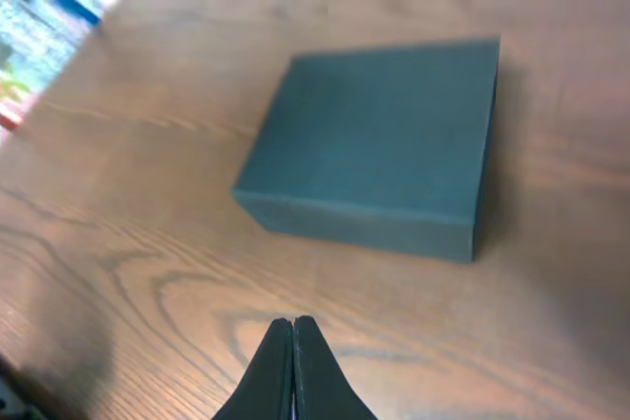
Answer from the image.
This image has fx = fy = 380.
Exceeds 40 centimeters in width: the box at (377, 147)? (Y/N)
N
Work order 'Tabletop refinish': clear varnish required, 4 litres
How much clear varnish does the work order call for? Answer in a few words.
4 litres
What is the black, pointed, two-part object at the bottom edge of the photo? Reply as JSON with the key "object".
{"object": "gripper fingers"}
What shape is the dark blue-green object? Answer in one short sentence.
It is a flat rectangular block.
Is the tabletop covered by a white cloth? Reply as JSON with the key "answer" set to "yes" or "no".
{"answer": "no"}
